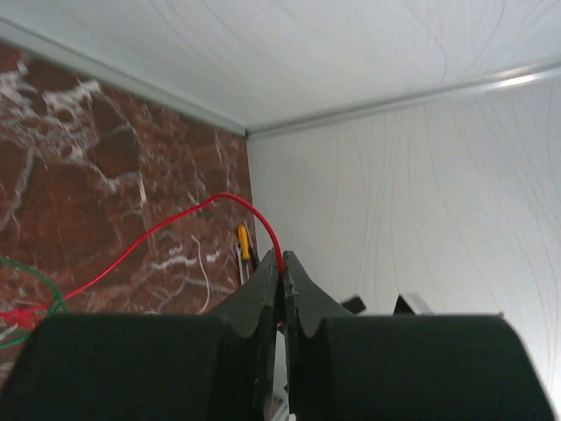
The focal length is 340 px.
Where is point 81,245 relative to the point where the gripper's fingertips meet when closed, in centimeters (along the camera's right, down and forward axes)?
(-24.7, 2.4, 28.0)

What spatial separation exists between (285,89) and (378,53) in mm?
192

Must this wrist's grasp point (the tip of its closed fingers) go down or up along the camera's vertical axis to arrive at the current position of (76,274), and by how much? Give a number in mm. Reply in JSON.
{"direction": "down", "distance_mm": 60}

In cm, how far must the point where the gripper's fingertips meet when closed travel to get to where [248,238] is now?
66.4

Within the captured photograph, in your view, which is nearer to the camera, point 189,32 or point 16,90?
point 16,90

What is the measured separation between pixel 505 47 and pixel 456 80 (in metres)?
0.14

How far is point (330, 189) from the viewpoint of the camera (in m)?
0.86

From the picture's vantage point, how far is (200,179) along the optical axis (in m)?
0.68

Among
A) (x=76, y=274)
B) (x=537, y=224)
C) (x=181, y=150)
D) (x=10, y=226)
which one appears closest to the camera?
(x=10, y=226)

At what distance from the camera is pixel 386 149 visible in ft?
2.67

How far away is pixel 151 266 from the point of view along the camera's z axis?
53.3 centimetres

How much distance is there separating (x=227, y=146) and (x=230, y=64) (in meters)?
0.26

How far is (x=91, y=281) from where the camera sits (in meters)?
0.43

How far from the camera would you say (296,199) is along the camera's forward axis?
35.14 inches

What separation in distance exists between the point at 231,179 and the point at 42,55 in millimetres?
433

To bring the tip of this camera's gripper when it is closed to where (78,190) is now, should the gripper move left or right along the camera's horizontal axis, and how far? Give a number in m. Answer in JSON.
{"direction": "left", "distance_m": 0.253}

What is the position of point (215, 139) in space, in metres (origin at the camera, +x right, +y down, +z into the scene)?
(-0.145, -0.158, 0.747)

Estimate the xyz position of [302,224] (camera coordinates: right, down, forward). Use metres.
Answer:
(0.055, 0.032, 0.886)

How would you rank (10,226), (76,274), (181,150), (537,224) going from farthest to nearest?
(537,224) > (181,150) > (76,274) > (10,226)

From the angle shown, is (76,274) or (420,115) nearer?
(76,274)

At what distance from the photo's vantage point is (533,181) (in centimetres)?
70.3

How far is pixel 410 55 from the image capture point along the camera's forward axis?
0.58 m

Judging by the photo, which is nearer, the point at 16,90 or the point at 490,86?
the point at 16,90

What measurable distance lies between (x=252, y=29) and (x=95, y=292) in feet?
1.31

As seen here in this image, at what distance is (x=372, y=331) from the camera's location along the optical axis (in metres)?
0.03

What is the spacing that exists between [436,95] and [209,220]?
0.57 metres

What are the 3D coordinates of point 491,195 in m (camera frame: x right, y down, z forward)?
(0.450, -0.035, 0.730)
